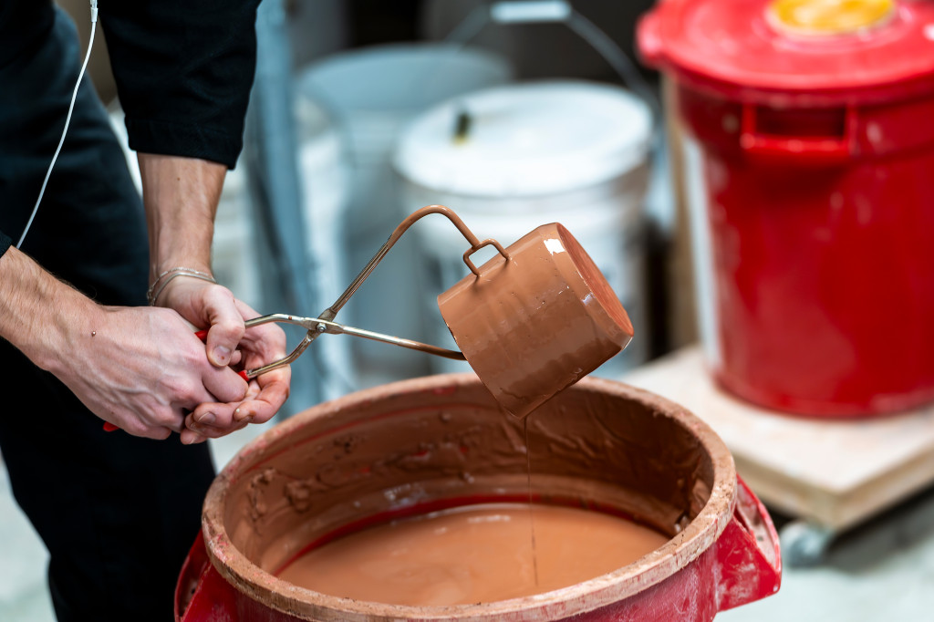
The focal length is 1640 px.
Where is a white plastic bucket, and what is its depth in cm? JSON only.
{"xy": [373, 183], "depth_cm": 216.3}
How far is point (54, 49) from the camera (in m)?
1.276
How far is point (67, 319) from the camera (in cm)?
106.9
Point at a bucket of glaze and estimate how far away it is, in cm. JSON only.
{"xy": [536, 181], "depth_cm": 180.3}
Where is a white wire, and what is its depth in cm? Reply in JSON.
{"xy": [63, 130], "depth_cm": 127.2}
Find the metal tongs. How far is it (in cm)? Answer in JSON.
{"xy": [353, 286], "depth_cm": 108.7}
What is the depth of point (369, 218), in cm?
217.6
